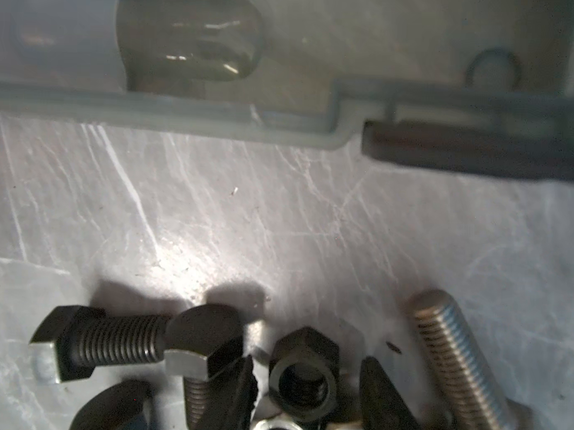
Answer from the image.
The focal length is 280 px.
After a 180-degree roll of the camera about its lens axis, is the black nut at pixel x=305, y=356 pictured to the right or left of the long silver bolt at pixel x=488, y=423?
Right
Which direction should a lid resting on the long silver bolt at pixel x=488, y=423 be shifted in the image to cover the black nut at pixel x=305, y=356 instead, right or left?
Left
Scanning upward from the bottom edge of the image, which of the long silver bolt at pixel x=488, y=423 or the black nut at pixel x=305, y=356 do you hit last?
The black nut
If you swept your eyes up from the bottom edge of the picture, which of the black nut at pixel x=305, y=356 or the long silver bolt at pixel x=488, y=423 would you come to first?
The long silver bolt
